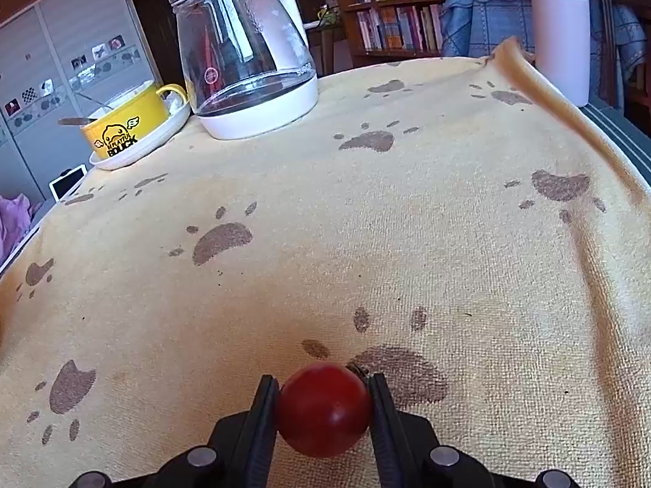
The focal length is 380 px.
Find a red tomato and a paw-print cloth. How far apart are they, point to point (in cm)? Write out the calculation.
Red tomato: pixel (324, 409), depth: about 10.1 cm
Paw-print cloth: pixel (446, 229), depth: about 20.1 cm
Offset in the image plane: about 9.6 cm
Depth offset = 20.1 - 10.1 = 10.0 cm
Distance = sqrt(offset in the image plane^2 + depth offset^2) = sqrt(9.6^2 + 10.0^2) = 13.9 cm
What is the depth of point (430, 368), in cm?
14.6
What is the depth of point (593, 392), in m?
0.115
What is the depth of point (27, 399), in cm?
18.8
